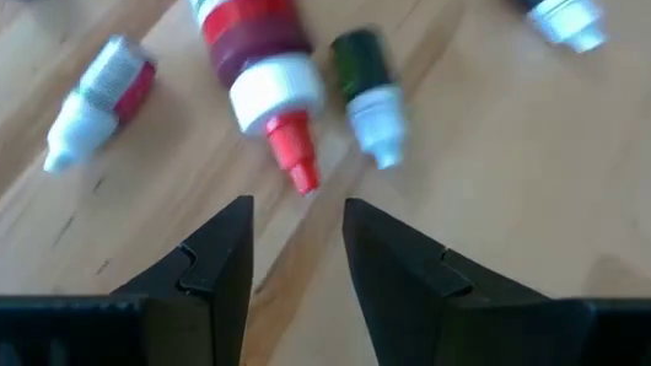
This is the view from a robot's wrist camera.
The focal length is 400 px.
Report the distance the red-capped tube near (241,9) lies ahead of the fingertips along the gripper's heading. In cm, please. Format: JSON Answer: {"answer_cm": 3.7}
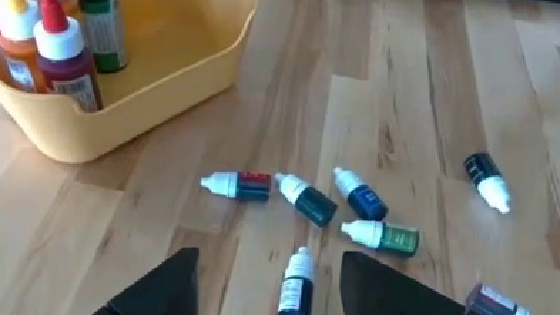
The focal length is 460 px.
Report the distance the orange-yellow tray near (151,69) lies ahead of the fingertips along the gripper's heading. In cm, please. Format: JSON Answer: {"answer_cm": 33.4}
